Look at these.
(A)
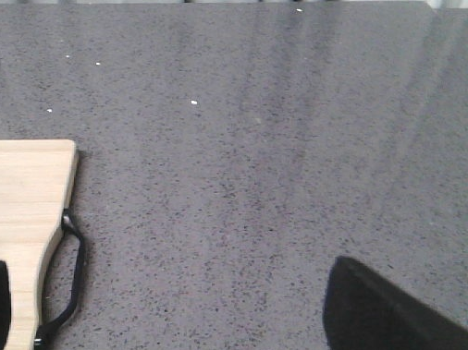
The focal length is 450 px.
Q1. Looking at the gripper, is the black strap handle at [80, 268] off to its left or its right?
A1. left

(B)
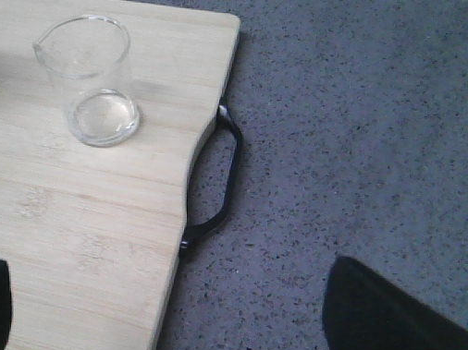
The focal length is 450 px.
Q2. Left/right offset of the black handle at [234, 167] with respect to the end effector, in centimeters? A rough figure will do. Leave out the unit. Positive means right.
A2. +4

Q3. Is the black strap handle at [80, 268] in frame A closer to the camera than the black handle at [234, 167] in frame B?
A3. no

